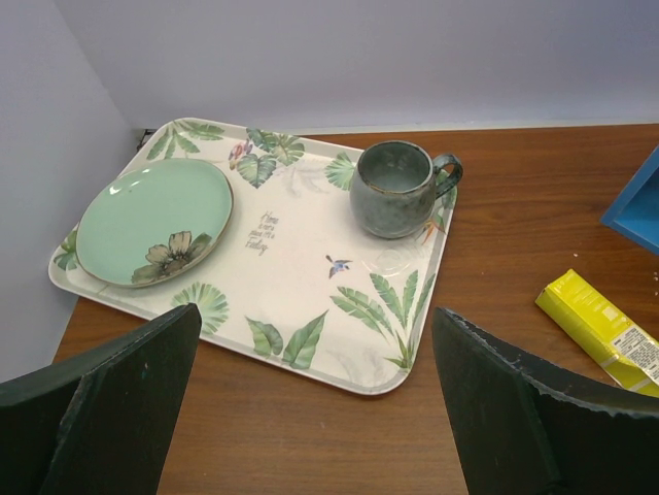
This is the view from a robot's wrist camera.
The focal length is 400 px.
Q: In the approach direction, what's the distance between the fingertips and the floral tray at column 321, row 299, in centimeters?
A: Still 17.3 centimeters.
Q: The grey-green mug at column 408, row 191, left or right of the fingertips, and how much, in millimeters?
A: Looks like 82 millimeters right.
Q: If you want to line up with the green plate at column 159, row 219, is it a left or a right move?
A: Left, no doubt.
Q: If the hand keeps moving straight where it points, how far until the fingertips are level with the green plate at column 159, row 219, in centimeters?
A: 28.9 centimeters.
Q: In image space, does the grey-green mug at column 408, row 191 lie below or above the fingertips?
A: In the image, the grey-green mug at column 408, row 191 is above the fingertips.
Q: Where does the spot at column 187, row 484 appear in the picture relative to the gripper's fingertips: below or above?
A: In the picture, the spot at column 187, row 484 is below the gripper's fingertips.
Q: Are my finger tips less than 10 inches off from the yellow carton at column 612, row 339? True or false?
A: false
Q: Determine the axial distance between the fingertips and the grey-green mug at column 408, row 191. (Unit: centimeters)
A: Something like 23.2 centimeters.
